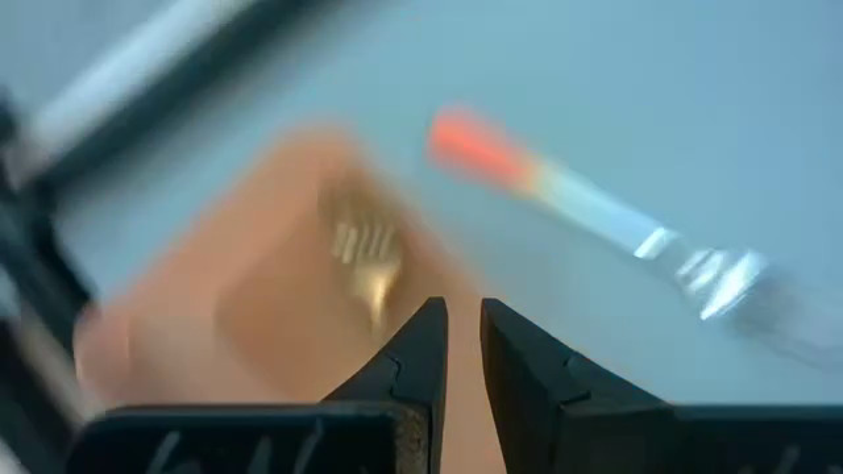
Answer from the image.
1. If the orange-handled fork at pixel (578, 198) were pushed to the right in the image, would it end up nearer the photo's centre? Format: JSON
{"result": "no"}
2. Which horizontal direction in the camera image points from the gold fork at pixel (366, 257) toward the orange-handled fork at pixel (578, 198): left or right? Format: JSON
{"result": "right"}
